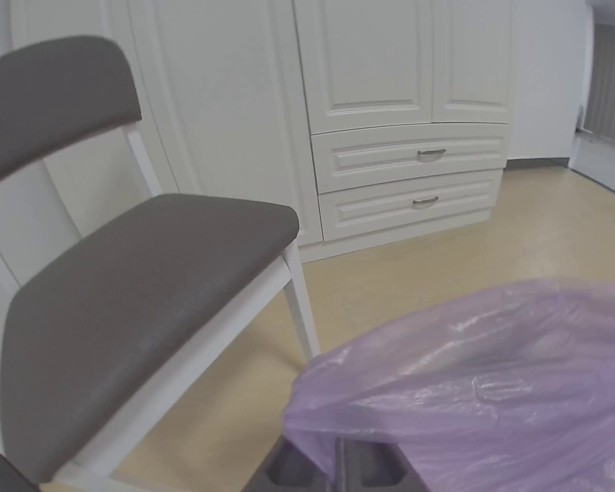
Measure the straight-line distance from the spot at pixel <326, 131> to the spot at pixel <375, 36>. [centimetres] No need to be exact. 30 cm.
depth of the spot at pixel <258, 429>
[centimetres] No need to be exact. 46 cm.
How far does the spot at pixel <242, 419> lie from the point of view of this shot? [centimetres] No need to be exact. 49 cm.
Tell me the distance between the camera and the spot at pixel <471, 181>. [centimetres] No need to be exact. 84 cm.
